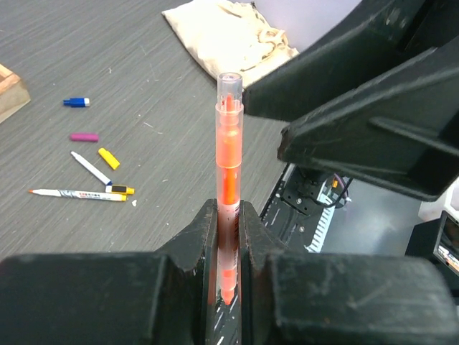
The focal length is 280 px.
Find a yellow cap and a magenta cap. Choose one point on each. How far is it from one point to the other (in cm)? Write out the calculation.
Yellow cap: pixel (105, 154), depth ≈ 46.2 cm
Magenta cap: pixel (75, 136), depth ≈ 45.8 cm
Offset in the image plane ≈ 5.6 cm
Depth offset = 46.2 − 45.8 = 0.4 cm
Total distance = √(offset in the image plane² + depth offset²) = √(5.6² + 0.4²) = 5.6 cm
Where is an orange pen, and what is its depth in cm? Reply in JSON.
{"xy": [228, 108], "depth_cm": 9.3}
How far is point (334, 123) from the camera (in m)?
0.100
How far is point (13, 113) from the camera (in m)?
0.445
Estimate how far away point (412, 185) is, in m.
0.126
